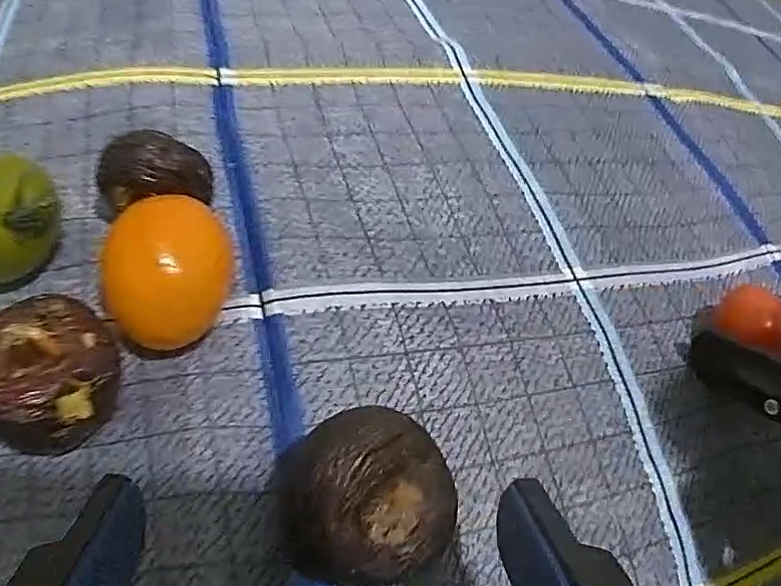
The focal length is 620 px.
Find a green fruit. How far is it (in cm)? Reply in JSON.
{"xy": [1, 205], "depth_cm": 14.7}
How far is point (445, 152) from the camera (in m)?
0.216
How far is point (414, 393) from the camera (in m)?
0.161
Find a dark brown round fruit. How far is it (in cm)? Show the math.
Location: (363, 492)
Edges: (280, 510), (454, 483)
Apparent size = √((454 − 280)² + (510 − 483)²) = 176 px
Real size ≈ 3.7 cm
Distance = focal length × real size / apparent size = 620 × 3.7 / 176 = 13.0 cm
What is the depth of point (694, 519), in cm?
14.7
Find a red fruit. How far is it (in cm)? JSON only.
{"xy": [748, 315], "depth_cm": 16.2}
